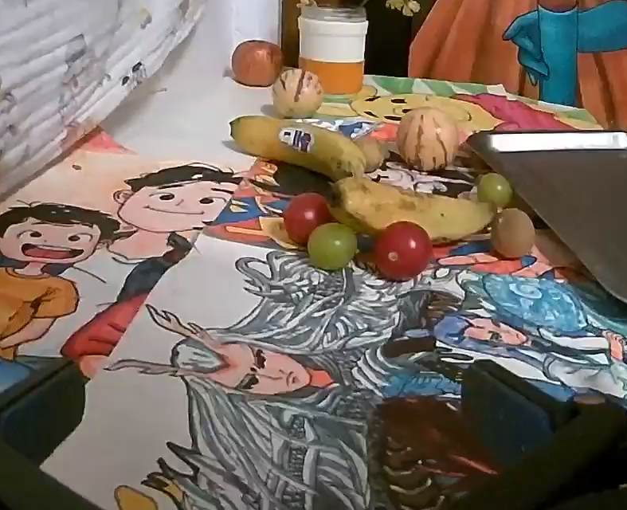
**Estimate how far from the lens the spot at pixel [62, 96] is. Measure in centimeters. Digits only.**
35.5

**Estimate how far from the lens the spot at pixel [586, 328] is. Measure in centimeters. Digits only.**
27.4

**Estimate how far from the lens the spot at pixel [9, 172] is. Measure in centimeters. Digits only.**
31.9

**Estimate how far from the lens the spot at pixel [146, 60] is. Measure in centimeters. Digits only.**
47.4

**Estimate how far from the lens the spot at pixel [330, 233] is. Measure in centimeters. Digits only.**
30.5

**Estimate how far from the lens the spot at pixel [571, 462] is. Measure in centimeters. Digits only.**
7.6

